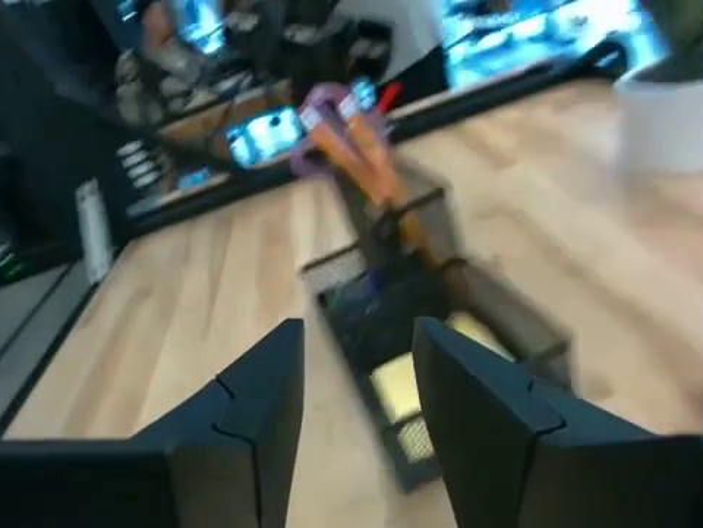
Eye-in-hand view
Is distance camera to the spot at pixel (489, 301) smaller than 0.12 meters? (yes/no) No
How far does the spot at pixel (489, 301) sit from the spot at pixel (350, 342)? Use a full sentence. The 3D distance between the spot at pixel (350, 342) and the spot at pixel (489, 301) comes to 0.094 meters.
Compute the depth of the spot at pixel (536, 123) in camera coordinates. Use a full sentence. The distance from the camera to the spot at pixel (536, 123) is 0.605 meters.
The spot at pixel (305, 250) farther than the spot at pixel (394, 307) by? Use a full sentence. The difference in camera distance, the spot at pixel (305, 250) minus the spot at pixel (394, 307), is 0.196 meters.
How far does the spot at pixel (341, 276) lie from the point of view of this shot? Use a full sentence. In this image, the depth of the spot at pixel (341, 276) is roughly 0.400 meters.
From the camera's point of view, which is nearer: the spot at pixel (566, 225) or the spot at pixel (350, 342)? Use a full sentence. When the spot at pixel (566, 225) and the spot at pixel (350, 342) are compared by distance to the camera, the closer is the spot at pixel (350, 342).
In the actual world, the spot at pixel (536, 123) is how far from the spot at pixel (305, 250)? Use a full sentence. The spot at pixel (536, 123) and the spot at pixel (305, 250) sit about 0.334 meters from each other.
